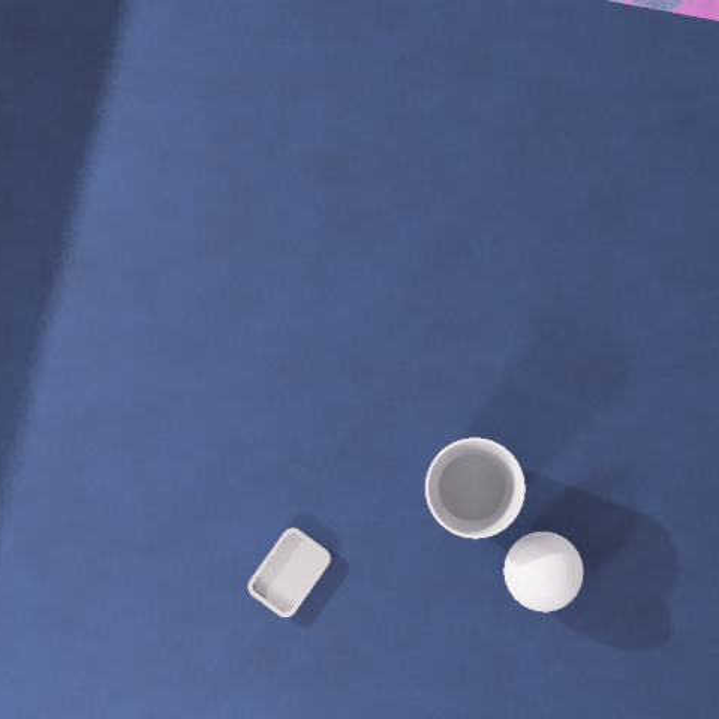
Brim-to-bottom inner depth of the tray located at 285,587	9 millimeters
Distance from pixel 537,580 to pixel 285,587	225 millimeters
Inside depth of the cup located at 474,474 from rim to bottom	81 millimeters
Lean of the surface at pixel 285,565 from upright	90°
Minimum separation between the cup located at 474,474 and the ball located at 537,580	24 millimeters
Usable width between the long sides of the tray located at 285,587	40 millimeters
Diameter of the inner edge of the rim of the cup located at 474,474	76 millimeters
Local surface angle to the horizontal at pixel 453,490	0°
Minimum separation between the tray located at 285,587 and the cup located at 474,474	105 millimeters
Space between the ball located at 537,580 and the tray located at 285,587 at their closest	153 millimeters
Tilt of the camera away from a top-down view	9°
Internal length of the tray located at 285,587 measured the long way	61 millimeters
